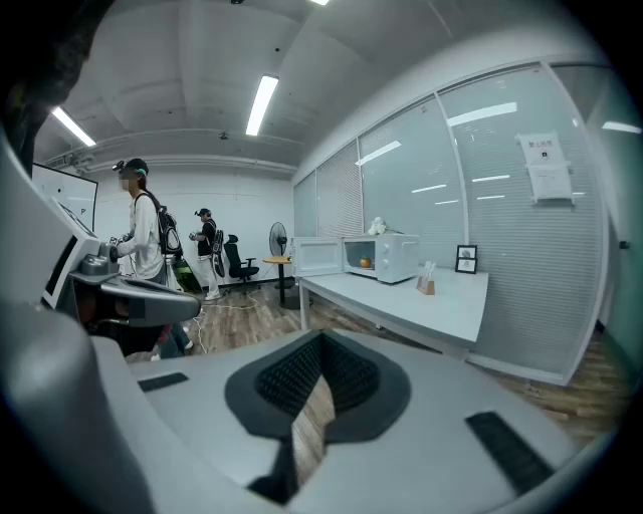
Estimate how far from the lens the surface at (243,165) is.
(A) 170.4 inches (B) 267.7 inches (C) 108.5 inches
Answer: (C)
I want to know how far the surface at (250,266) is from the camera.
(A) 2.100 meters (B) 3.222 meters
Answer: (B)
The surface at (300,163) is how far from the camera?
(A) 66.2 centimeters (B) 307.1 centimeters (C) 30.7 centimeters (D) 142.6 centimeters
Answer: (B)
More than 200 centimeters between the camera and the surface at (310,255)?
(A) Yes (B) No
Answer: (B)
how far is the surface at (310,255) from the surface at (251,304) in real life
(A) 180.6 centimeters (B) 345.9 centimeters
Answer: (A)
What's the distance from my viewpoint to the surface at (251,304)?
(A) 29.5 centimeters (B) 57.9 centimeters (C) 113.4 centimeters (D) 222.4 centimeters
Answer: (D)
